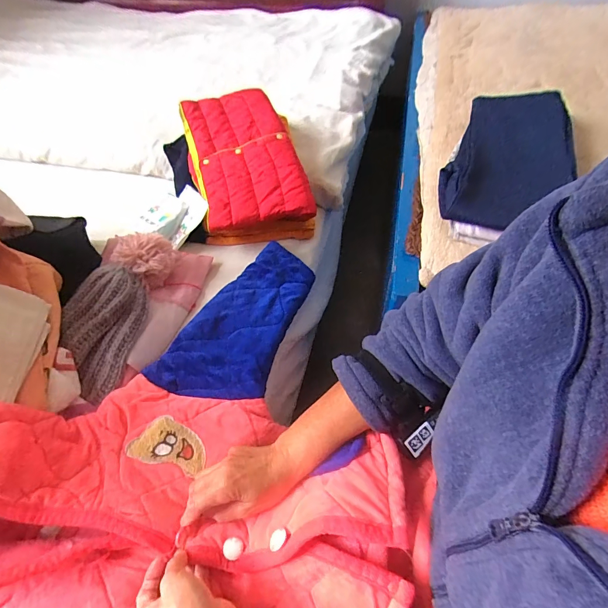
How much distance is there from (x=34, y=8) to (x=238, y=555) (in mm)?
1987

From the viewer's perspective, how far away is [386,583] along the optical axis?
329mm

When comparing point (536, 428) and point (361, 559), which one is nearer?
point (536, 428)

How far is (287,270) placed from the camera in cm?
63.8

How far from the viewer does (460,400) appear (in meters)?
0.260

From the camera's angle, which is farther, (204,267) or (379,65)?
(379,65)

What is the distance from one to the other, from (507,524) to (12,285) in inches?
24.18

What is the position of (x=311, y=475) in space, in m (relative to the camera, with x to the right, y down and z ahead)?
(0.009, 0.202, 0.415)

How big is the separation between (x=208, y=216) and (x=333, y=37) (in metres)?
1.061

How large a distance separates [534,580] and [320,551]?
0.240m

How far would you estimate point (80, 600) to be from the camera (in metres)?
0.362

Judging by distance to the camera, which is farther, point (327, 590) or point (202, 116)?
point (202, 116)

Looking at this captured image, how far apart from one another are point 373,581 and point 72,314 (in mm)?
506

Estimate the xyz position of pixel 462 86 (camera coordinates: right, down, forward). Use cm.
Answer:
(40.4, -55.4, 89.7)

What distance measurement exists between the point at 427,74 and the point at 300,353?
2.967 feet

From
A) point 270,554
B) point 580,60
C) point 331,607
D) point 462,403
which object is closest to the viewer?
point 462,403

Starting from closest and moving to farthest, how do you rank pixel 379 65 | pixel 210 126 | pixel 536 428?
pixel 536 428 → pixel 210 126 → pixel 379 65

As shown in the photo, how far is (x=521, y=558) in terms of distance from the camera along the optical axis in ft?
0.571

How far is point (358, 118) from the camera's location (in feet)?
3.063

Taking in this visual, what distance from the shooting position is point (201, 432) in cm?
45.9

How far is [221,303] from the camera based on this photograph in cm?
56.6

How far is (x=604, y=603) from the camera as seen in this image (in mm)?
138

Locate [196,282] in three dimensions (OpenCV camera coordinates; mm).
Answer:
(-196, -39, 642)
